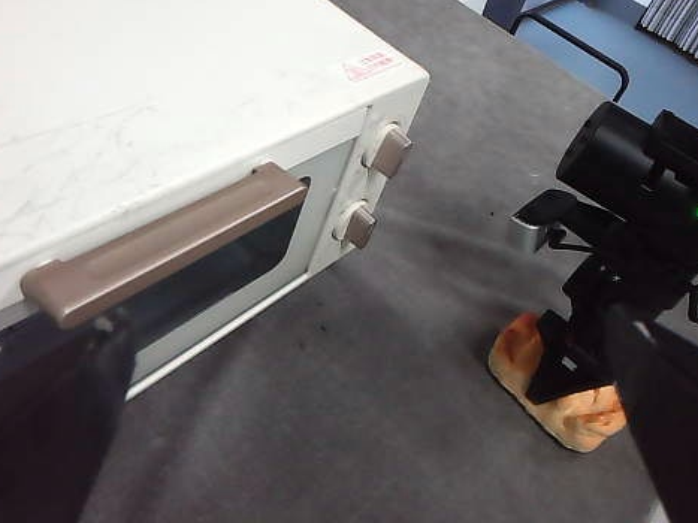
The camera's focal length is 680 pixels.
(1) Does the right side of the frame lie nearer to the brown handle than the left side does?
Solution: no
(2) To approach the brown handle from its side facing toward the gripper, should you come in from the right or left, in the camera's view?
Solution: right
